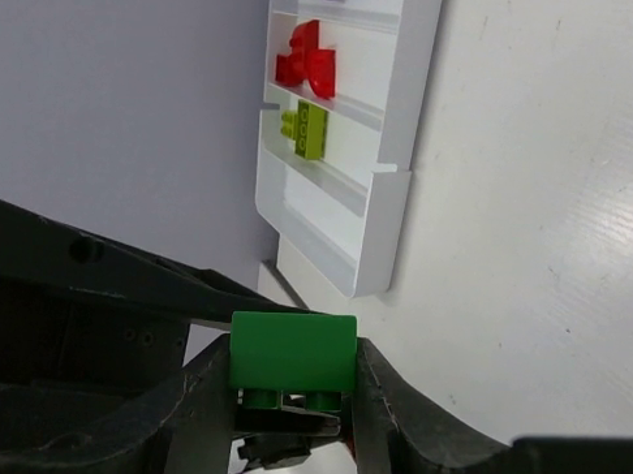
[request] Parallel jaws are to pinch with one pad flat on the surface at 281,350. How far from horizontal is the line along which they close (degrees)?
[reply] 25
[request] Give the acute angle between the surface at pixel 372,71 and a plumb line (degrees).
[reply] 89
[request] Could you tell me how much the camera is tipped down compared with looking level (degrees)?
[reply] 27
